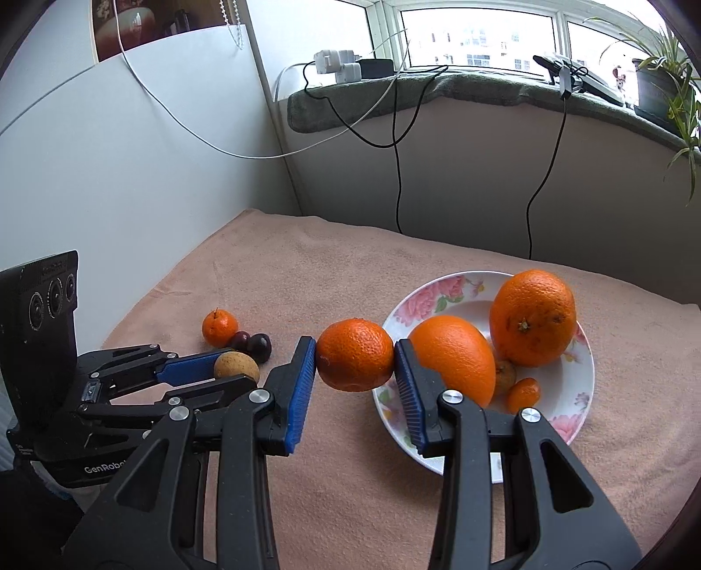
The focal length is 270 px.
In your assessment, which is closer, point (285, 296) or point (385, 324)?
point (385, 324)

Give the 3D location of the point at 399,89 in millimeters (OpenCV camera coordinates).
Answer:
(71, -284, 333)

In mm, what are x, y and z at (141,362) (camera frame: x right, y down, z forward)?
(-141, 57, 132)

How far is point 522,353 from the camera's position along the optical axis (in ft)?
0.511

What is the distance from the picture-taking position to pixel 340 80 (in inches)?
15.81

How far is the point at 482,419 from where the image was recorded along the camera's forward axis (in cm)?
6.4

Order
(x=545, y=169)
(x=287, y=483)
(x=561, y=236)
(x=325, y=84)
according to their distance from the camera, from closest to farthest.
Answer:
(x=287, y=483) < (x=545, y=169) < (x=561, y=236) < (x=325, y=84)

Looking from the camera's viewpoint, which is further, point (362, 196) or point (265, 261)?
point (362, 196)

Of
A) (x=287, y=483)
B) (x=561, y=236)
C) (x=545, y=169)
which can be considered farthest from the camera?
(x=561, y=236)

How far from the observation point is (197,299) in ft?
1.077

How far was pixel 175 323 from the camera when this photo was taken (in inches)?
11.80

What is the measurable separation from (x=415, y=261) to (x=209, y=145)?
0.393 m

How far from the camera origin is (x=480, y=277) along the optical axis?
22.7 cm

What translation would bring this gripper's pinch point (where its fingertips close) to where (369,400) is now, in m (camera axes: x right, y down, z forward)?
(0.012, 0.061, 0.067)

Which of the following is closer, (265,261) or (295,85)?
(265,261)

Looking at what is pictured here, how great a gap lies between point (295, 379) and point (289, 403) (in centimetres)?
1.2

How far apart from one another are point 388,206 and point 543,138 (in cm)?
30.0

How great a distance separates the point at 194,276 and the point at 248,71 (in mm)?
404

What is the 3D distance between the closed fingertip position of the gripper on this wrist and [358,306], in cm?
14.2

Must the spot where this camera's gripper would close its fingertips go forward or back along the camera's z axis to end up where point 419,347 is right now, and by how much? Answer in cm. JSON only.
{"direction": "forward", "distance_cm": 2.7}

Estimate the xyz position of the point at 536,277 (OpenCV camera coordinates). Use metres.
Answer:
(0.132, 0.000, 0.161)

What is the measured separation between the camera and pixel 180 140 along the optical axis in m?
0.330

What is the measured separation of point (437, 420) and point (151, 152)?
46.2 centimetres

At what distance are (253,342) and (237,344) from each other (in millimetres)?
23

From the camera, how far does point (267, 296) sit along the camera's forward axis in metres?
0.308

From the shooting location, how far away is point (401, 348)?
11.1 centimetres

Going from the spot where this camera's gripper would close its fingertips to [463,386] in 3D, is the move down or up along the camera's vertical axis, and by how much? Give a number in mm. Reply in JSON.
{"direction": "down", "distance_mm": 25}
